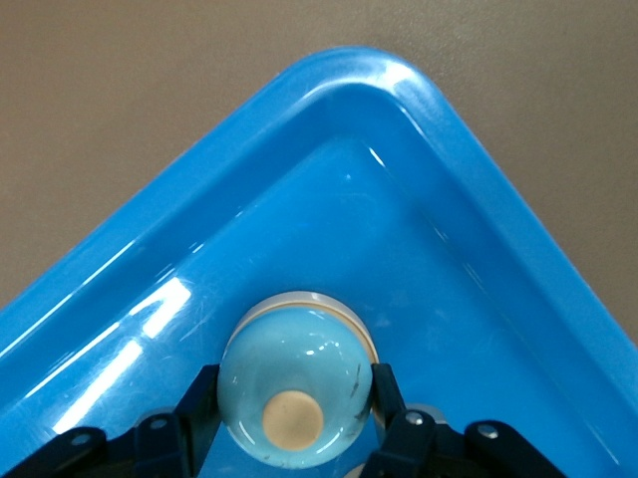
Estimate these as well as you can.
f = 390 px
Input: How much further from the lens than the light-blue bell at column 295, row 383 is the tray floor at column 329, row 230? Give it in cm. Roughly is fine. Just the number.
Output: 3
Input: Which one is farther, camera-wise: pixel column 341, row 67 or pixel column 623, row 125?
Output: pixel column 623, row 125
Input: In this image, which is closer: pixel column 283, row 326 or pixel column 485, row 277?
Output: pixel column 283, row 326
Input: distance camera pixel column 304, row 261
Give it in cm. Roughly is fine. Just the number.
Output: 16
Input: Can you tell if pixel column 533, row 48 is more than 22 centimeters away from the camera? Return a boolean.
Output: false
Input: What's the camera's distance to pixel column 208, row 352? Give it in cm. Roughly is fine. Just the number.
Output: 16
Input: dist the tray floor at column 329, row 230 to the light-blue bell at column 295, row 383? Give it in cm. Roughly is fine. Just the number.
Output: 6
